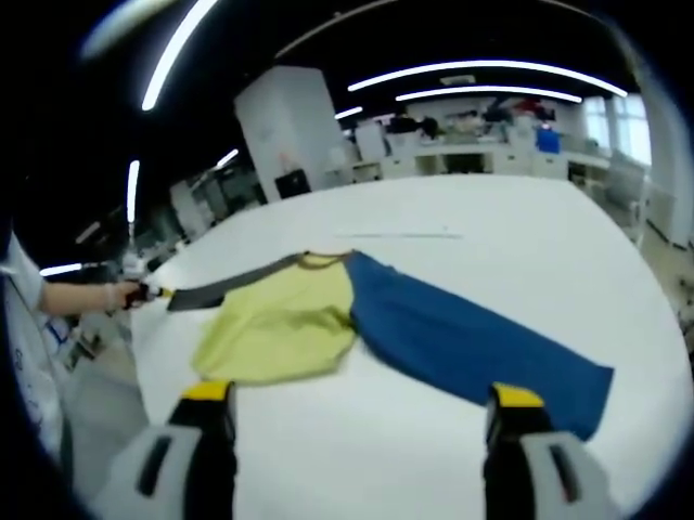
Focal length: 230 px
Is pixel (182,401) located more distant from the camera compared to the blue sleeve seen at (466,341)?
No.
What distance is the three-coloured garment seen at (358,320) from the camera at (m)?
It's about 0.262 m away.
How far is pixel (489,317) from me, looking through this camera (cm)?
Its depth is about 23.0 cm.
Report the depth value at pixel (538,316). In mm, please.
About 205 mm.
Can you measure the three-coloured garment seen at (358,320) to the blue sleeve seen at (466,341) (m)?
Looks like 0.125 m.
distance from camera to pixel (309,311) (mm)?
Maybe 294 mm.
